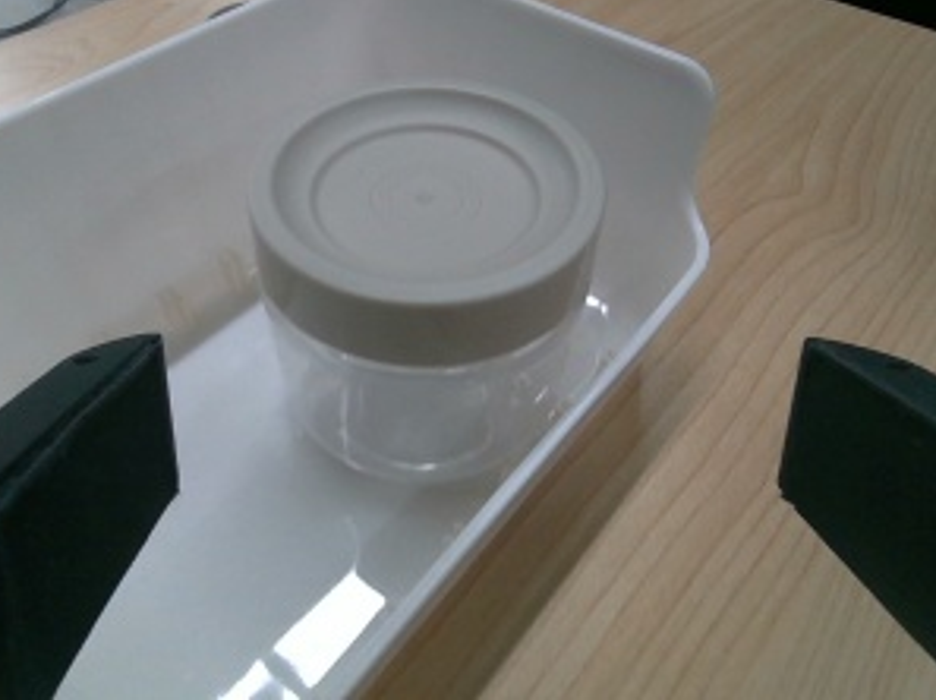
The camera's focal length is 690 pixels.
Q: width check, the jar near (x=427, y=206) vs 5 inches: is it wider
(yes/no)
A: no
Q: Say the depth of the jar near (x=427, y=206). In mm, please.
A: I'd say 148 millimetres.
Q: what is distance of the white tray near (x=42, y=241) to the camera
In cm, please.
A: Looks like 18.3 centimetres.
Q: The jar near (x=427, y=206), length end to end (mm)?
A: It comes to about 107 millimetres.
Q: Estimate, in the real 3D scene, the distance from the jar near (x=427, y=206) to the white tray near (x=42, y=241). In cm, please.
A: Looks like 10.9 centimetres.
